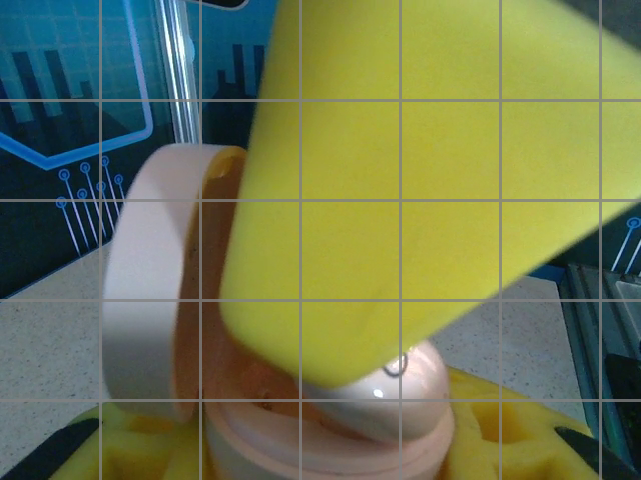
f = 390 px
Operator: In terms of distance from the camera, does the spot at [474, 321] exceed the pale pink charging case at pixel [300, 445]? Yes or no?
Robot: yes
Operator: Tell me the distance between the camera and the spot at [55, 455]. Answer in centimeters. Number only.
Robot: 5.2
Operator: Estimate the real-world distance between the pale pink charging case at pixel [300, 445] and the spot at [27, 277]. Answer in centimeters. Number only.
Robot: 68.0
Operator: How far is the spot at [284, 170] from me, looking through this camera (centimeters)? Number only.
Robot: 3.0
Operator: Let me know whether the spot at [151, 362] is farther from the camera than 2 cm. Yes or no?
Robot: yes
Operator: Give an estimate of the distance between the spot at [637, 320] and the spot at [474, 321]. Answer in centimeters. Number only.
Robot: 21.6
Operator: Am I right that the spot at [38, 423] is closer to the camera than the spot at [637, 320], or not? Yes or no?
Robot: yes
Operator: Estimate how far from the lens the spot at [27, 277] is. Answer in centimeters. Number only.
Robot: 57.1
